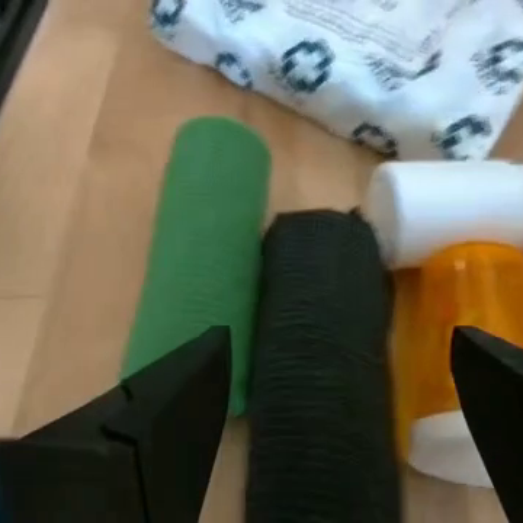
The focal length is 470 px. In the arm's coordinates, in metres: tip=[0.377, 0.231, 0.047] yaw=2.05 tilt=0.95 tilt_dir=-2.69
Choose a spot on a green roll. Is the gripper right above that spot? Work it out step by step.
Green roll: pixel (199, 292)
Spot straight below the gripper: (332, 368)
Gap right in the picture ≈ -0.038 m
Gap up in the picture ≈ 0.023 m
Picture right, in the arm's axes = (cos(yaw), sin(yaw)) = (cos(2.05), sin(2.05)) = (-0.461, 0.887)
Picture up, in the arm's axes = (-sin(yaw), cos(yaw)) = (-0.887, -0.461)
Move = gap right × picture right + gap up × picture up = -0.038 × (-0.461, 0.887) + 0.023 × (-0.887, -0.461) = (-0.003, -0.044) m
New position = tip + move = (0.377, 0.231) + (-0.003, -0.044) = (0.374, 0.187) m
Distance to move = √((-0.003)² + (-0.044)²) = 0.044 m
Lined up (within 0.02 m)? 0.044 ≥ 0.02, so no
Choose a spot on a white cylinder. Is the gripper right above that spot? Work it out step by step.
White cylinder: pixel (442, 204)
Spot straight below the gripper: (332, 368)
Gap right in the picture ≈ 0.038 m
Gap up in the picture ≈ 0.058 m
Picture right, in the arm's axes = (cos(yaw), sin(yaw)) = (cos(2.05), sin(2.05)) = (-0.461, 0.887)
Picture up, in the arm's axes = (-sin(yaw), cos(yaw)) = (-0.887, -0.461)
Move = gap right × picture right + gap up × picture up = 0.038 × (-0.461, 0.887) + 0.058 × (-0.887, -0.461) = (-0.069, 0.007) m
New position = tip + move = (0.377, 0.231) + (-0.069, 0.007) = (0.308, 0.238) m
Distance to move = √((-0.069)² + 0.007²) = 0.069 m
Lined up (within 0.02 m)? 0.069 ≥ 0.02, so no
